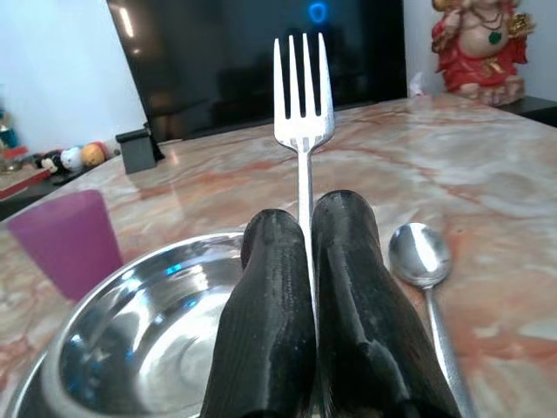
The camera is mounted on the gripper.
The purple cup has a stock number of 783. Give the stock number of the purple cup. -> The purple cup's stock number is 783.
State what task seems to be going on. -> Moving a fork with the gripper
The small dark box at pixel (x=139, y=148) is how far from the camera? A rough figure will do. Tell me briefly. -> Around 74 cm.
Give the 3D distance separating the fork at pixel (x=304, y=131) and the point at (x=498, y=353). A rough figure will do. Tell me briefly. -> Straight line: 16 cm.
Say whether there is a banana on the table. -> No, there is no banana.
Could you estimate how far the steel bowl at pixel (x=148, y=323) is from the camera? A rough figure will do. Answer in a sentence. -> That's 23 cm.
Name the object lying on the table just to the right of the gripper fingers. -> It is a metal spoon.
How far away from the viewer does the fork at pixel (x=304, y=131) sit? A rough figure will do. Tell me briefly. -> Roughly 13 cm from the viewpoint.
